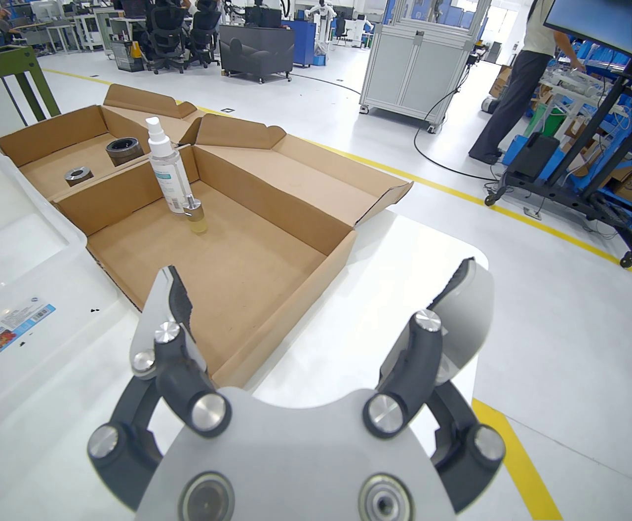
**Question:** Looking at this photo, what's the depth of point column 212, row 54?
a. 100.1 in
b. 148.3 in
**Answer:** b

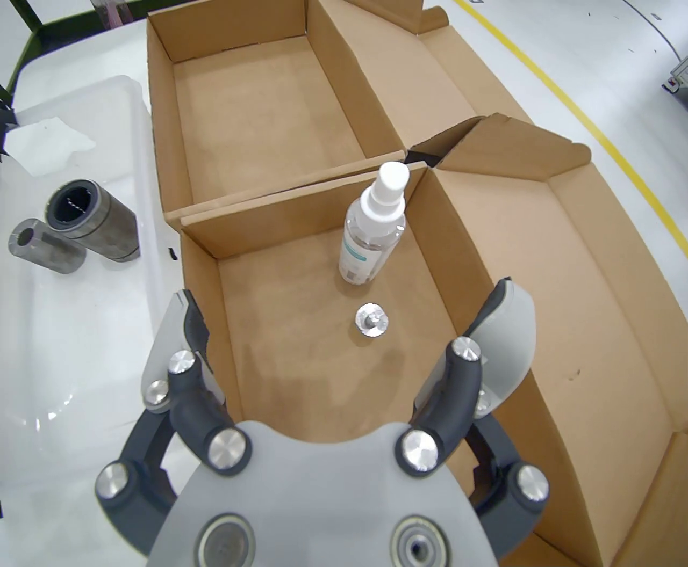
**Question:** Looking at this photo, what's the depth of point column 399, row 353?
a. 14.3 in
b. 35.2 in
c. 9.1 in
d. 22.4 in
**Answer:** c

